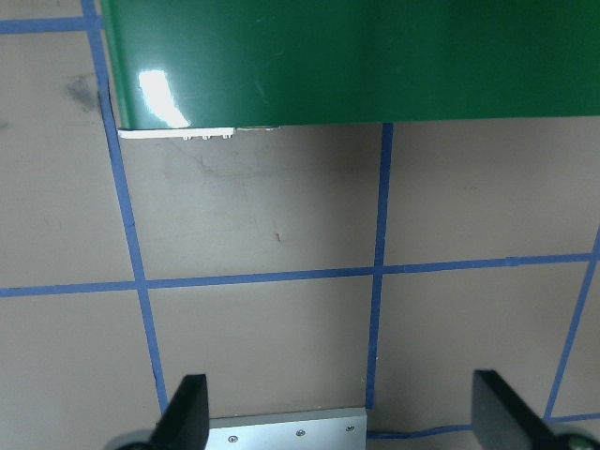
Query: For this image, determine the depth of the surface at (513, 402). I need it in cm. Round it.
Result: Estimated at 12 cm.
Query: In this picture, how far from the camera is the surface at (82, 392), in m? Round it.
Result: Around 0.48 m.
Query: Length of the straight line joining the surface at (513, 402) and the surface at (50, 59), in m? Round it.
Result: The distance is about 0.39 m.
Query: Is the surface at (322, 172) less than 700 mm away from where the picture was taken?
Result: Yes
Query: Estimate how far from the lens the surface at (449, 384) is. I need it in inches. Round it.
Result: The depth is 21 in.
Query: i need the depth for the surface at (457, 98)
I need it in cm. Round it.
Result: The camera is 31 cm from the surface at (457, 98).
